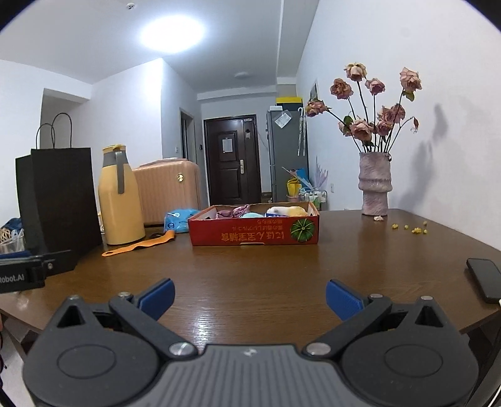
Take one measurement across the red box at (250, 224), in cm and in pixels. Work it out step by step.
Physical span ≈ 31.9 cm
Edges: (189, 225), (318, 223)
Span in the image = √((318 − 189)² + (225 − 223)²) = 129 px
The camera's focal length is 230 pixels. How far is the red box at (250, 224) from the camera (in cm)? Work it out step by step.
Depth = focal length × physical span ÷ span in the image = 230 × 31.9 ÷ 129 = 56.9 cm
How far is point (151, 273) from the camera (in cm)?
43.5
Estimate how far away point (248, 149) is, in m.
4.891
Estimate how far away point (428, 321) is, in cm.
6.7
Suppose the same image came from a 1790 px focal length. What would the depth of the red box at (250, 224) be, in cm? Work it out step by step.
Depth = focal length × physical span ÷ span in the image = 1790 × 31.9 ÷ 129 = 442.6 cm
